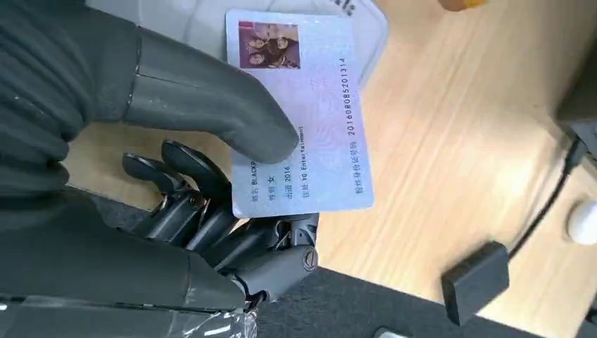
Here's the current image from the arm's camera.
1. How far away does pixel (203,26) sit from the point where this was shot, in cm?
~13.7 centimeters
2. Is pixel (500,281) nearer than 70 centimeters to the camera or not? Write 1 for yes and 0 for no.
1
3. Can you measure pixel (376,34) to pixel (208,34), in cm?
~9.7 centimeters
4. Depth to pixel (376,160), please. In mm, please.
~203 millimeters
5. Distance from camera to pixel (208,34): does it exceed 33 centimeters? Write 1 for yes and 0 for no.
0
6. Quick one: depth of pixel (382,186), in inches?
~8.4 inches
